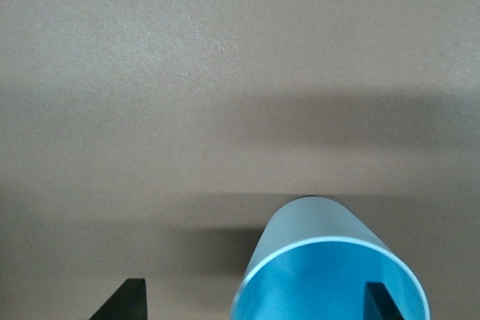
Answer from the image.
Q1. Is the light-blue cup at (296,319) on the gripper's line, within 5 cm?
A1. Yes

